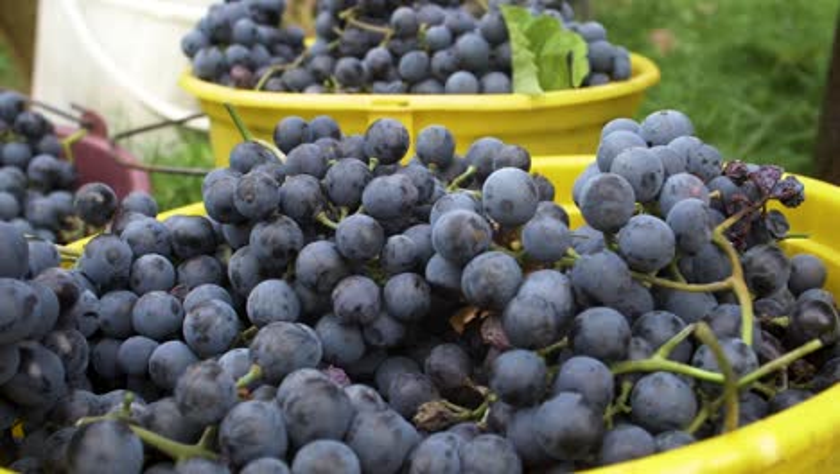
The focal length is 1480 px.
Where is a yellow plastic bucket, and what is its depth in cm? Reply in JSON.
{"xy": [453, 112], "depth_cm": 123.0}
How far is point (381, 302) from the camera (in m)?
0.851
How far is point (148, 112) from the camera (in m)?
1.742
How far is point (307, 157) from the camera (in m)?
0.911
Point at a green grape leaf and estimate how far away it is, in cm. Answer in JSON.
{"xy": [562, 61], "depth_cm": 127.8}
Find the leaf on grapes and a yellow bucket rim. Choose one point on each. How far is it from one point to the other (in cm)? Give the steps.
Leaf on grapes: at (521, 51), depth ≈ 125.8 cm
Yellow bucket rim: at (426, 101), depth ≈ 122.9 cm
Difference across the image ≈ 9.3 cm
Depth difference = 125.8 - 122.9 = 2.9 cm
Total distance = √(difference across the image² + depth difference²) = √(9.3² + 2.9²) = 9.7 cm
